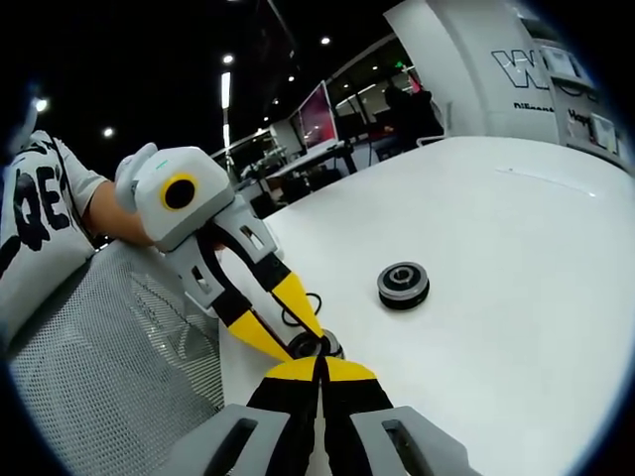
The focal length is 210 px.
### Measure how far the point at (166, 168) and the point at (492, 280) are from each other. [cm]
about 26.2 centimetres

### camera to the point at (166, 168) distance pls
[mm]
about 104 millimetres

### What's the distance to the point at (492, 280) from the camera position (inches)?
about 5.2 inches

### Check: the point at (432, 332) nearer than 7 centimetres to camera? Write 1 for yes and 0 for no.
0

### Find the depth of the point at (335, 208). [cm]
about 42.3 centimetres

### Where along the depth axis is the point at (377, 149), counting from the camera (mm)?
about 1824 millimetres

